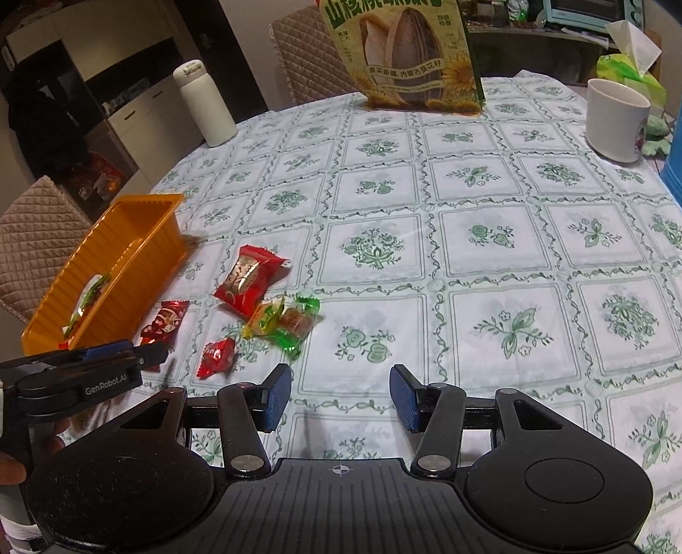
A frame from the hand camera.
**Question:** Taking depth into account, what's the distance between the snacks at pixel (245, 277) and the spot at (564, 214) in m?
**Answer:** 0.281 metres

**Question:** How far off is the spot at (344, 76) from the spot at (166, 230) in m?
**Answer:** 0.976 metres

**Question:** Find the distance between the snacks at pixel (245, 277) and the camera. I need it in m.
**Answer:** 0.246 metres

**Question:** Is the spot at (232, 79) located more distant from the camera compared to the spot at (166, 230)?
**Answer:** yes

